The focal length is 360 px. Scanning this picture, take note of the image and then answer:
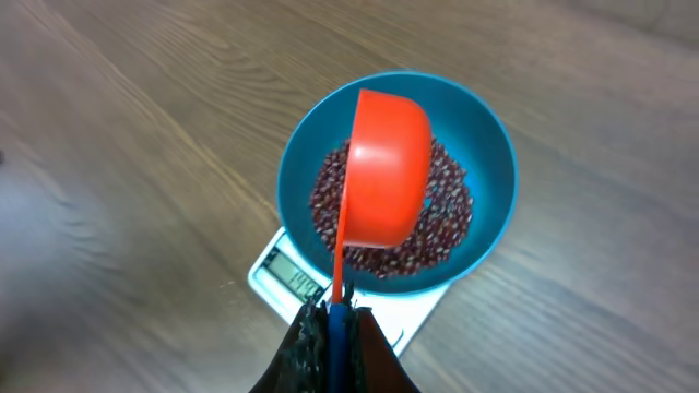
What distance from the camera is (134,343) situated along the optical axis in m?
0.36

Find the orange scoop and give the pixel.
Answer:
[389, 164]

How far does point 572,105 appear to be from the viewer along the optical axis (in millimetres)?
341

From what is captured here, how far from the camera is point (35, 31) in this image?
58.4 centimetres

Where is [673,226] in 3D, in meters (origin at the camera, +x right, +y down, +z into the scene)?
(0.268, 0.026, 0.288)

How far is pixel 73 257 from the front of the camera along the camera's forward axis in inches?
16.25

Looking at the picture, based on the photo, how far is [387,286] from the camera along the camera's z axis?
0.858ft

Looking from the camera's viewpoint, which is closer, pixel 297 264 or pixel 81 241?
pixel 297 264

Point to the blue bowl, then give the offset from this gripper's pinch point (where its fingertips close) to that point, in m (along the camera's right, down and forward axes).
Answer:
(493, 147), offset (0.106, -0.069, 0.159)

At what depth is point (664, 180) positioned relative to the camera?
0.987ft

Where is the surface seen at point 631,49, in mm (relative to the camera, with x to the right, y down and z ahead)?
(281, -143, 346)

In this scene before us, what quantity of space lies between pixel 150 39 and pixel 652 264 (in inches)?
25.41

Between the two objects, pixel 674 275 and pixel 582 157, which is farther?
pixel 582 157

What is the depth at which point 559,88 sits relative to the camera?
34.9 cm

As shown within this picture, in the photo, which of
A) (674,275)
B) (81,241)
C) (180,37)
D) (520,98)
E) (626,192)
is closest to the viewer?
(674,275)

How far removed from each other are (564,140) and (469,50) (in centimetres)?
13.9

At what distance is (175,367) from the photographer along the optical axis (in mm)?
341

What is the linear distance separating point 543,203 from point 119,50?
0.59 meters

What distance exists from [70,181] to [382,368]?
53.7 centimetres
